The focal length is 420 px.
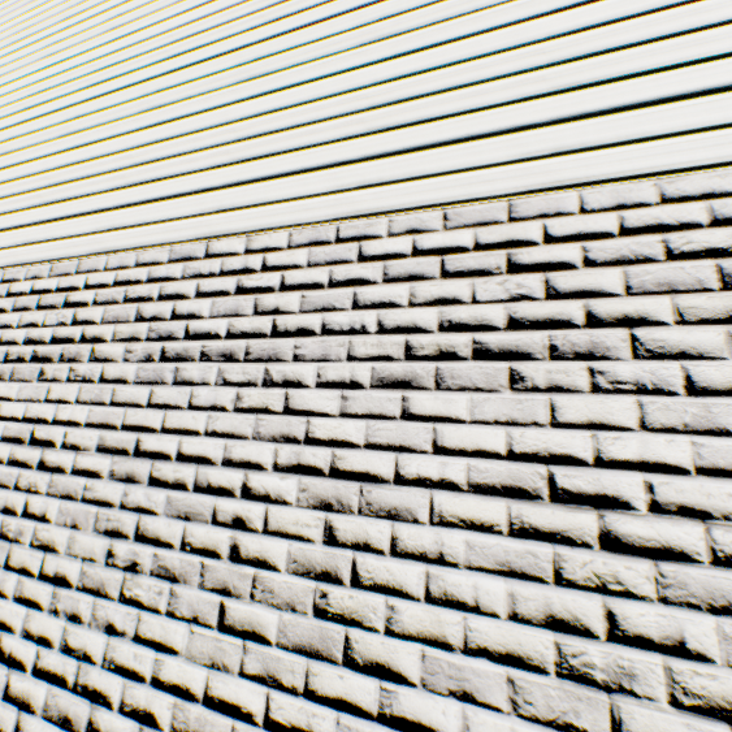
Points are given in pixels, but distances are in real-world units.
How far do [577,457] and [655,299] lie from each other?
596 mm

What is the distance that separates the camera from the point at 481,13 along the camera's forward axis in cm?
209

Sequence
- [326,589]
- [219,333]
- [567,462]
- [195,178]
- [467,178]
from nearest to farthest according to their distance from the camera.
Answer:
[567,462] → [326,589] → [467,178] → [219,333] → [195,178]

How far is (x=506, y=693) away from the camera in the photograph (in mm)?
1245

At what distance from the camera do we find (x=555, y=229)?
1620 millimetres

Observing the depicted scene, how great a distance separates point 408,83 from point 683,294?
162 centimetres

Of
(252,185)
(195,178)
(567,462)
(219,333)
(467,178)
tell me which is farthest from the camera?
(195,178)

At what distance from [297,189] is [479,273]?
109 cm

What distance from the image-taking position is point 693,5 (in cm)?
172

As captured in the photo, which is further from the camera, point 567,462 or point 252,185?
point 252,185

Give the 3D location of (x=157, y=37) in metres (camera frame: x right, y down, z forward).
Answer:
(-1.65, -2.61, 3.14)

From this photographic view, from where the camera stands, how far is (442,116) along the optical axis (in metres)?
1.97

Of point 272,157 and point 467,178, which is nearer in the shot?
point 467,178

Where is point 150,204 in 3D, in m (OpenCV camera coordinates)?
(-1.35, -1.01, 2.50)

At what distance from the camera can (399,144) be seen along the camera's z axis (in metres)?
2.00

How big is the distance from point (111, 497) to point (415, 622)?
4.81 ft

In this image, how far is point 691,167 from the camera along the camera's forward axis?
5.02 feet

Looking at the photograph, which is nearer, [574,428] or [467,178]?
[574,428]

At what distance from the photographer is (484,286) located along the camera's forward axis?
1.64 m

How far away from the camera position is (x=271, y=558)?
1580 mm

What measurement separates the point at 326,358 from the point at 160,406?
885 mm

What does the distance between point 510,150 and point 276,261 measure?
1.17 metres

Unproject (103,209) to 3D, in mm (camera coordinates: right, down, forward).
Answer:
(-1745, -1038, 2646)
